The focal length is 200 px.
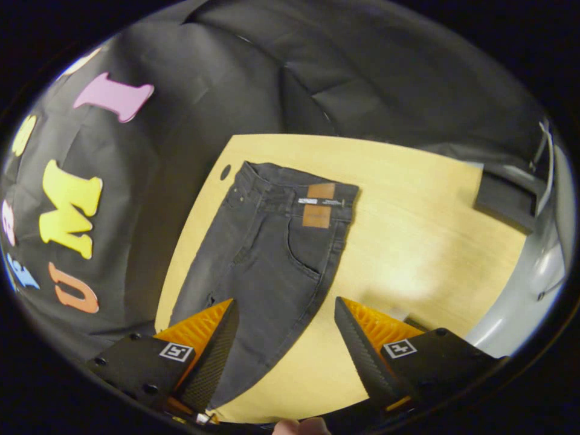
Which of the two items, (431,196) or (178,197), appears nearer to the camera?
(431,196)

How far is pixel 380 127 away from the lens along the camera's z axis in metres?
0.727

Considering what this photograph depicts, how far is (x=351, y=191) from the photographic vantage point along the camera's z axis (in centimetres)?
23.4

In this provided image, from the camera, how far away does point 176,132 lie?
47.1cm

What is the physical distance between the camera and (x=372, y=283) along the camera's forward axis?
18.6 centimetres

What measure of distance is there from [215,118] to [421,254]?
0.667 m

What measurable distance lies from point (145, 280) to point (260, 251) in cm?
64.1

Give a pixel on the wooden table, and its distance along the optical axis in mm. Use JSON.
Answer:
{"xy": [409, 241], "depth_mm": 174}

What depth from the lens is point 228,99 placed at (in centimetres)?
51.0

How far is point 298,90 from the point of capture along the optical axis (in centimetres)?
61.2

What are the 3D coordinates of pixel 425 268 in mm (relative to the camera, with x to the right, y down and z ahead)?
(135, 56, 152)

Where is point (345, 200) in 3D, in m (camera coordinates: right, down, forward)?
(0.070, -0.024, 0.237)

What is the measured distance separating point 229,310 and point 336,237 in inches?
6.21

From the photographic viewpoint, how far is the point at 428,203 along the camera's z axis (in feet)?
0.551

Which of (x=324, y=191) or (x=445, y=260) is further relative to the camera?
(x=324, y=191)

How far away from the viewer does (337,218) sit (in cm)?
23.9

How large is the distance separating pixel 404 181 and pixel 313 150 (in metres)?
0.174

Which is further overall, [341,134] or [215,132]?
[341,134]
